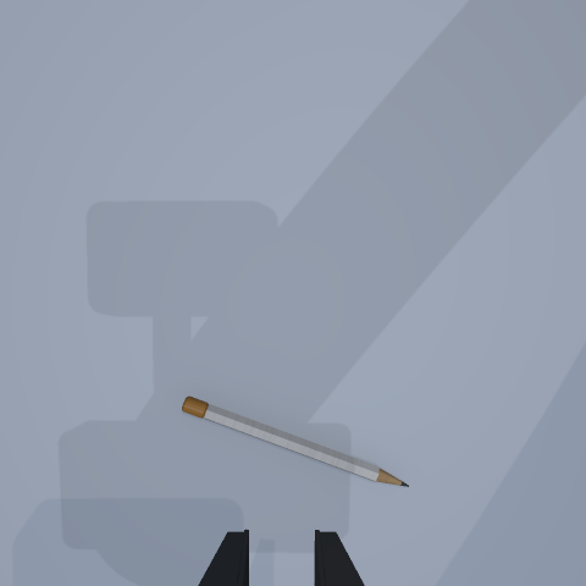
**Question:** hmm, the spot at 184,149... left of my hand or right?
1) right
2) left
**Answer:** 2

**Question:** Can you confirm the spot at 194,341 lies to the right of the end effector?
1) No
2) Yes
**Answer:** 1

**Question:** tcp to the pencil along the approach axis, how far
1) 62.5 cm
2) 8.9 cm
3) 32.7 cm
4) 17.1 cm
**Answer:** 2

